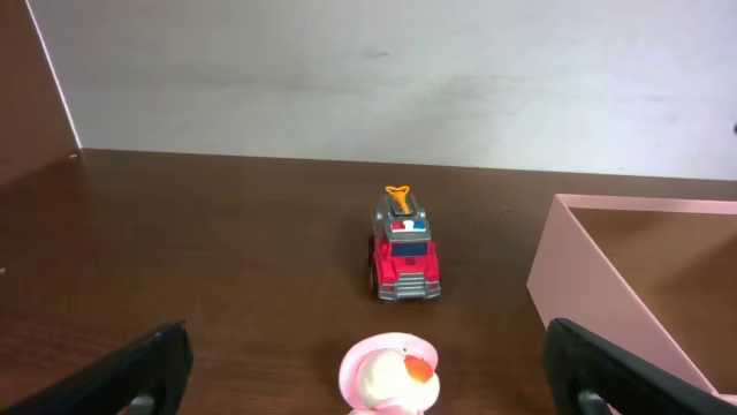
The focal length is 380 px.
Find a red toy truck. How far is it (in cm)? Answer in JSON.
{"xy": [405, 271], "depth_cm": 33.4}
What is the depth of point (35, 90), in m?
0.57
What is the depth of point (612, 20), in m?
0.50
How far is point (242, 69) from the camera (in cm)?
57.4
